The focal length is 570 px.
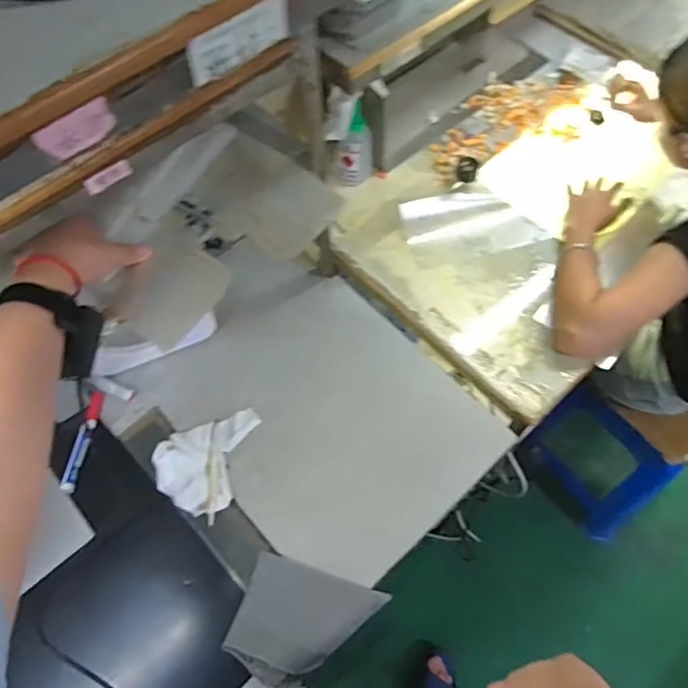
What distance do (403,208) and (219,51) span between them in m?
0.70

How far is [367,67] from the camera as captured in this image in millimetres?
639

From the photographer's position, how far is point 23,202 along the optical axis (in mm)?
446

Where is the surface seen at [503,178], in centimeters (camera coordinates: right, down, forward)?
(28.8, -29.9, 103.8)

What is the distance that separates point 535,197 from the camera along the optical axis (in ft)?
3.33

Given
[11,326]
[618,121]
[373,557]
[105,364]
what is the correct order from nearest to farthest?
[11,326] → [373,557] → [105,364] → [618,121]

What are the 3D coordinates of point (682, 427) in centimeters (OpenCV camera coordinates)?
(71.5, 17.6, 121.5)

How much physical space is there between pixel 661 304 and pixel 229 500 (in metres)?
0.66

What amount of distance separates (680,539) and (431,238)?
1254 mm

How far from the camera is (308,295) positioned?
0.88 meters

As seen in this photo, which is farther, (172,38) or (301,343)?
(301,343)

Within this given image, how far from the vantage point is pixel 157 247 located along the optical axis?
63.5cm

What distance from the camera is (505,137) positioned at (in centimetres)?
107.9

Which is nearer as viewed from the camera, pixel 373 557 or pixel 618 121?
pixel 373 557

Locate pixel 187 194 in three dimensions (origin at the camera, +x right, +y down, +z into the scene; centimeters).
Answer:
(-18.3, -17.5, 67.2)

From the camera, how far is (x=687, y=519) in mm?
1619

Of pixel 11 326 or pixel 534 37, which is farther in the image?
pixel 534 37

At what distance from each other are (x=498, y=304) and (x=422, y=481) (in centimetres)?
29.7

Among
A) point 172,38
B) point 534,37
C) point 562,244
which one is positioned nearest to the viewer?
point 172,38

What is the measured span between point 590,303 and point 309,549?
0.52m

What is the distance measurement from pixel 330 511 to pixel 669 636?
1.25 m

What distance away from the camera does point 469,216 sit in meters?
0.98

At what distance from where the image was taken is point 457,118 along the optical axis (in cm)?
109.3
